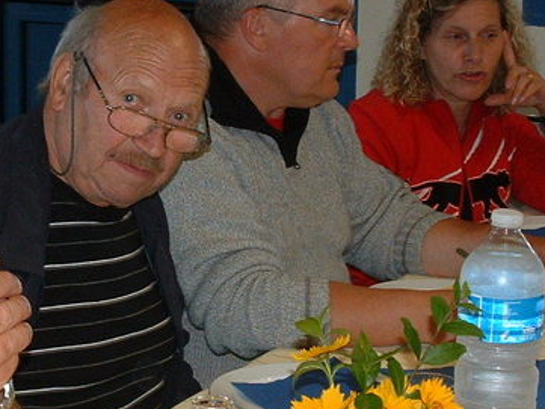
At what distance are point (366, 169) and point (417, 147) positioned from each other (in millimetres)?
397

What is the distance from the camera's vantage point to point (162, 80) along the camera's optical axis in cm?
229

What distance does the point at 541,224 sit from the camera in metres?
3.22

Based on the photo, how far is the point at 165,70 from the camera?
229 cm

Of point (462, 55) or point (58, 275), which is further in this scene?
point (462, 55)

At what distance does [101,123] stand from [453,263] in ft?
3.49

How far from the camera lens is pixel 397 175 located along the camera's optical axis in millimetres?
3451

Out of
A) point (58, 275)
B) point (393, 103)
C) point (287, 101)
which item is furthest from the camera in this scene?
point (393, 103)

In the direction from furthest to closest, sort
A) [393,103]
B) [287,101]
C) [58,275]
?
[393,103], [287,101], [58,275]

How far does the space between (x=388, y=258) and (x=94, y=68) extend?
106 centimetres

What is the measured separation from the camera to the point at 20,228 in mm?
2167

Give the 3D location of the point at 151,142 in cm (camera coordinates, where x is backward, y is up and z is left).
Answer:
(-228, 10, 19)

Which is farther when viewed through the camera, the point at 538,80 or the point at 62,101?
the point at 538,80

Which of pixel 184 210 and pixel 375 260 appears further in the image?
pixel 375 260

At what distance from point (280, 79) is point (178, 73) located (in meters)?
0.56

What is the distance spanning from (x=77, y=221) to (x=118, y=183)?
9 centimetres

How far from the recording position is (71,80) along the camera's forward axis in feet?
7.52

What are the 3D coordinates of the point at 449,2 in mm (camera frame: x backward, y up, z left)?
(-3623, 492, -427)

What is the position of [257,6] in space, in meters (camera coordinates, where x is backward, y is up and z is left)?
(-2.83, 0.38, 0.03)

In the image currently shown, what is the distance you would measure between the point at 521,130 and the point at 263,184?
1.23 m

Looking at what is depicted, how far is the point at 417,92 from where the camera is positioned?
11.7 feet

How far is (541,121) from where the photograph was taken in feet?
12.2

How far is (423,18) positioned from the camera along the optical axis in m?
3.62
